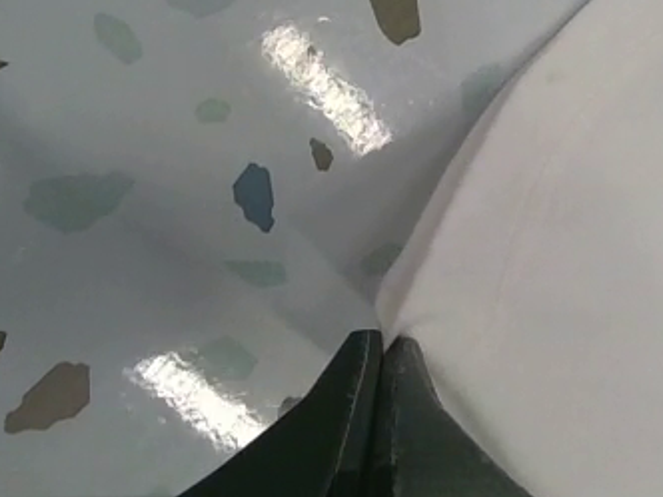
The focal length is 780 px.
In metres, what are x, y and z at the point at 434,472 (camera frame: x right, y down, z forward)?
(0.011, 0.024, 0.083)

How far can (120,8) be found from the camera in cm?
16.3

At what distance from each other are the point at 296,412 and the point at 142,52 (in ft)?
0.311

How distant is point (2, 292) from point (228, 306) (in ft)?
0.154

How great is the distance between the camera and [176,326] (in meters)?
0.183

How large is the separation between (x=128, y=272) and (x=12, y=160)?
0.033m

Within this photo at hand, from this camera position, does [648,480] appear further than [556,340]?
Yes

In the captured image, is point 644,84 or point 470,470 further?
point 644,84

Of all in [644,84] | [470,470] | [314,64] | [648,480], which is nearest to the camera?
[470,470]

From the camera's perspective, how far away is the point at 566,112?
0.195 m

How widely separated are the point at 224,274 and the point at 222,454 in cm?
4.5

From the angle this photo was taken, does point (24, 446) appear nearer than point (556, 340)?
Yes

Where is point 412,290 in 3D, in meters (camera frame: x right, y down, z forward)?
(0.021, 0.010, 0.196)

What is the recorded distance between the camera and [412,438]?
0.307 ft

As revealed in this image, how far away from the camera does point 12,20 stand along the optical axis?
0.159m

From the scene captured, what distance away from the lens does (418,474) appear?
82 millimetres

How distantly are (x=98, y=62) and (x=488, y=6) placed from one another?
0.295 feet

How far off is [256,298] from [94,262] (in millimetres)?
36

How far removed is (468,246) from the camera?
0.197 metres

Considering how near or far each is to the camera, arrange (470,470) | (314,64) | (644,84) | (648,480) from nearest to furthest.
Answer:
(470,470), (314,64), (644,84), (648,480)

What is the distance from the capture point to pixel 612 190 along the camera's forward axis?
0.204 m

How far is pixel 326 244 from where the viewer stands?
188mm

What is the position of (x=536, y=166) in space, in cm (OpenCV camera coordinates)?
(5.3, -2.1, 19.6)
